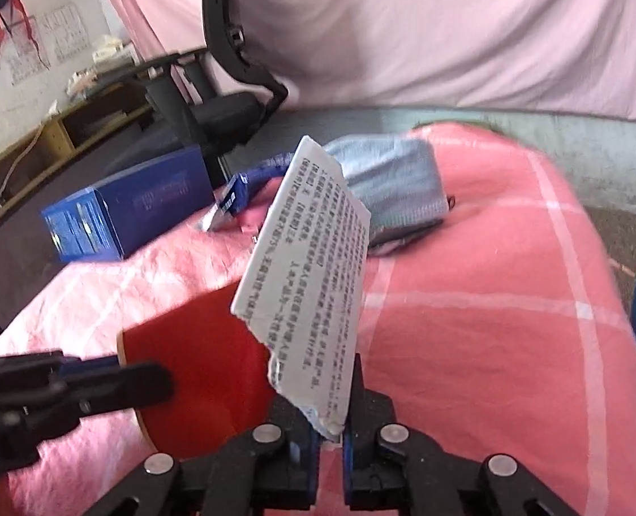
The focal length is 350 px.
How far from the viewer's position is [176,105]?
0.649 metres

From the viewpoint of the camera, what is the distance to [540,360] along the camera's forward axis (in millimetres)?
113

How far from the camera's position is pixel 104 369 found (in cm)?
11.7

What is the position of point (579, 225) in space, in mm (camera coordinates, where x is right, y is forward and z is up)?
(165, 175, 23)

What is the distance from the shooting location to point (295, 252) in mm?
85

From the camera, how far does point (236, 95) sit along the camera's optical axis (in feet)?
3.141

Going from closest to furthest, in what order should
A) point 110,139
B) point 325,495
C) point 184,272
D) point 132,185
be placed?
point 325,495 < point 184,272 < point 132,185 < point 110,139

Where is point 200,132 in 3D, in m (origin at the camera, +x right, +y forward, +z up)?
(-0.262, 0.710, 0.282)

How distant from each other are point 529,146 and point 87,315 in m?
1.120

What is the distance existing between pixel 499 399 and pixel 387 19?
0.989 metres

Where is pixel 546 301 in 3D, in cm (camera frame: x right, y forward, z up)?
(10.5, 13.4, -1.9)

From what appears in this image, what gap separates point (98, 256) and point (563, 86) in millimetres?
1072

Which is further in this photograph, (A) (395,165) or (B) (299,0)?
(B) (299,0)

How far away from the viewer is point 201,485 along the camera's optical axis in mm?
61

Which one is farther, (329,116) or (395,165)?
(329,116)

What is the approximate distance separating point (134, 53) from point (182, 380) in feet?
4.648

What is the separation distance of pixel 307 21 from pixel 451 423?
107.8 centimetres

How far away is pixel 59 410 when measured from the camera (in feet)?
0.293

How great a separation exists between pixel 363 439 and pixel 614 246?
3.572 ft

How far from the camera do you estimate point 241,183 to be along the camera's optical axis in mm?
246

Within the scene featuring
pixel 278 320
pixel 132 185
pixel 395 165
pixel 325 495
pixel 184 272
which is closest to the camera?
pixel 278 320

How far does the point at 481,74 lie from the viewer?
778mm

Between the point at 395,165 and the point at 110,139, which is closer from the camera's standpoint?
the point at 395,165
